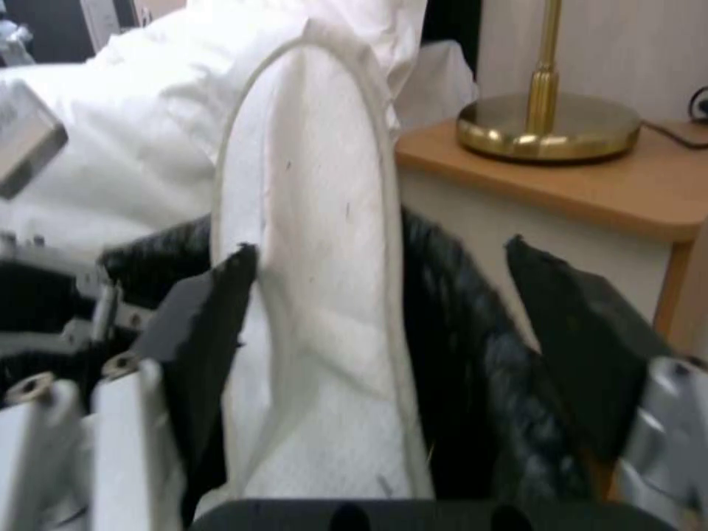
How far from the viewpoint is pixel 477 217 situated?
0.464 meters

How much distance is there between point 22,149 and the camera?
18.7cm

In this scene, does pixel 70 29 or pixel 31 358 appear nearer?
pixel 31 358

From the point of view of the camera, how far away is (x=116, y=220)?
39.3 centimetres

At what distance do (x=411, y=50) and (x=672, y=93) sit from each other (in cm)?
43.1

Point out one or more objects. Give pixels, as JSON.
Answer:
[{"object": "slipper", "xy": [317, 295]}]

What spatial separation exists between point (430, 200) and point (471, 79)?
1.418 feet

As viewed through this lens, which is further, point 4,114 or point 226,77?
point 226,77

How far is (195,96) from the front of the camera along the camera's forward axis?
1.435ft

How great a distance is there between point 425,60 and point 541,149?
406mm

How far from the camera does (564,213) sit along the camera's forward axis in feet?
1.218

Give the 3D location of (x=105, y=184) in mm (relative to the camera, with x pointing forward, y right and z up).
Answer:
(378, -265, 66)

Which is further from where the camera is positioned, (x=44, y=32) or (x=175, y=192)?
(x=44, y=32)

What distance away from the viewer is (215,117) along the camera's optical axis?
1.439ft

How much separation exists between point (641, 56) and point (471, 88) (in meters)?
0.309

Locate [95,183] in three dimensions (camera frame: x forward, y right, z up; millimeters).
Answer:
(372, -272, 66)

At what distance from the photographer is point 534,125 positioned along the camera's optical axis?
464 mm

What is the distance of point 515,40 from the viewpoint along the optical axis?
0.765 metres
